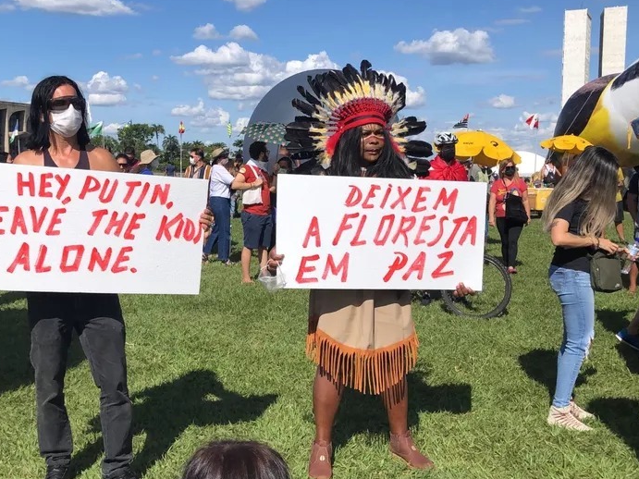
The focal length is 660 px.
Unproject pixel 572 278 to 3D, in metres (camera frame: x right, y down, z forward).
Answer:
(1.57, 0.25, 4.25)

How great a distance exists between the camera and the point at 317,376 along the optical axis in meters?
3.57

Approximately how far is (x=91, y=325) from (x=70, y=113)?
1.03 metres

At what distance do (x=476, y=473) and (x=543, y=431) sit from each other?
2.71 feet

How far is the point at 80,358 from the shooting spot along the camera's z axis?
5.48 meters

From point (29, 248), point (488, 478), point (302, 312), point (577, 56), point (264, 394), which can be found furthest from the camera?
point (577, 56)

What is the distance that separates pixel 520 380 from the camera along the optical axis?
17.4 ft

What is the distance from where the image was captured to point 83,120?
3.20m

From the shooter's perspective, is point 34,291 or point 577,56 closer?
point 34,291

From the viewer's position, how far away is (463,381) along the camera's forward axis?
5.23m

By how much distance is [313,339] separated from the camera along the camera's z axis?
356 cm

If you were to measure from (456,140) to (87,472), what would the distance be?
21.1 feet

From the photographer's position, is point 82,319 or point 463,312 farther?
point 463,312

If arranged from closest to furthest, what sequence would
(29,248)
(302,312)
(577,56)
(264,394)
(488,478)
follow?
(29,248), (488,478), (264,394), (302,312), (577,56)

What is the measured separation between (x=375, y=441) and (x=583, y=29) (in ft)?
166

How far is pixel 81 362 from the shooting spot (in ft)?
17.5

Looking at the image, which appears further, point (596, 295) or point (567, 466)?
point (596, 295)

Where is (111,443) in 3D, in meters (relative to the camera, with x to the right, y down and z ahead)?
(-1.03, 1.01, 3.20)

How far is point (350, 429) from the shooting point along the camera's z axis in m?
4.22

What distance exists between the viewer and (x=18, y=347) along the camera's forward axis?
231 inches

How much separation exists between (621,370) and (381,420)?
7.88 feet

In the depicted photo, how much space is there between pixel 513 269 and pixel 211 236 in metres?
5.00

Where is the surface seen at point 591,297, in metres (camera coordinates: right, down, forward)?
(1.68, 0.36, 4.25)
